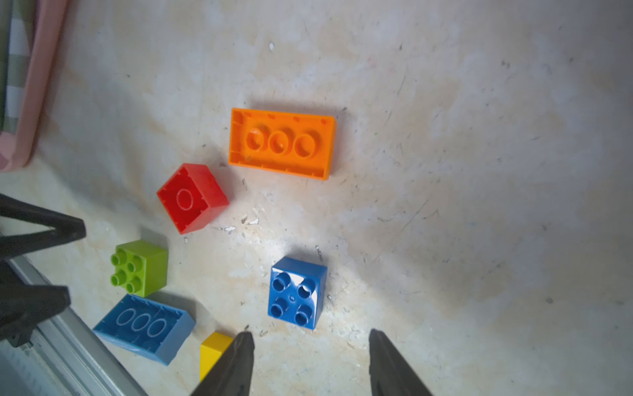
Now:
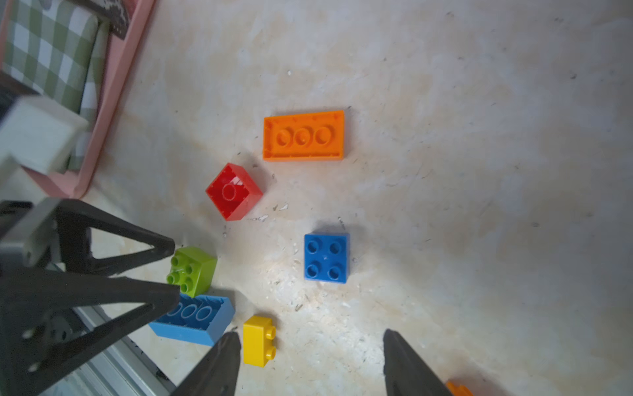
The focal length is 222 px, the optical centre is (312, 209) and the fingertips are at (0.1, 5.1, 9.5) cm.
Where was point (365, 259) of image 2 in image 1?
[342, 298]
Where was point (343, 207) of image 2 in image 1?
[323, 235]
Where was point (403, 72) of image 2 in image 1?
[423, 70]
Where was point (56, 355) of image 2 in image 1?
out of view
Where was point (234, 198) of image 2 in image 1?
[191, 208]
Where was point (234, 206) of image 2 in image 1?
[190, 218]
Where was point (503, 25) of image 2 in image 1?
[576, 25]
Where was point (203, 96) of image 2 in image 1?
[161, 60]
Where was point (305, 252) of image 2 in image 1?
[271, 286]
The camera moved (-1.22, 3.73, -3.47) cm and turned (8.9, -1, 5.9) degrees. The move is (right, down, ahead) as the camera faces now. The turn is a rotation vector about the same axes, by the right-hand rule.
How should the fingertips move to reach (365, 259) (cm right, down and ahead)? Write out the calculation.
Same point in image 1: (342, 298)
Lens distortion: small
Without the rotation = (342, 298) rotated by (-8.9, 1, -5.9) degrees = (360, 337)
Disparity in y = 337 − 259 = 78 px
Pixels from centre = 337 − 209 = 128 px
Depth = (focal length × move down − pixels from centre × move ahead) / disparity = (222 × 3.73 − 128 × (-3.47)) / 78 = (828.06 − (-444.16)) / 78 = 1272.22 / 78 = 16.3 cm
Right of the camera ≈ 3.9 cm
Down from the camera ≈ 3.4 cm
From the fingertips = (right, down, depth) − fingertips = (3.9, 3.4, 16.3) − (0.1, 5.1, 9.5) = (3.8, -1.7, 6.8) cm
Would the fingertips close on that exact spot? no
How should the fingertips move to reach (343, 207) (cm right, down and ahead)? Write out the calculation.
Same point in image 1: (323, 235)
Lens distortion: small
Without the rotation = (323, 235) rotated by (-8.9, 1, -5.9) degrees = (332, 269)
Disparity in y = 269 − 207 = 62 px
Pixels from centre = 269 − 209 = 60 px
Depth = (focal length × move down − pixels from centre × move ahead) / disparity = (222 × 3.73 − 60 × (-3.47)) / 62 = (828.06 − (-208.2)) / 62 = 1036.26 / 62 = 16.7 cm
Right of the camera = (x − centre x) × depth / focal length = (343 − 312) × 16.7 / 222 = 2.3 cm
Down from the camera = (y − centre y) × depth / focal length = (207 − 209) × 16.7 / 222 = -0.2 cm
From the fingertips = (right, down, depth) − fingertips = (2.3, -0.2, 16.7) − (0.1, 5.1, 9.5) = (2.2, -5.3, 7.2) cm
Would the fingertips close on that exact spot? no
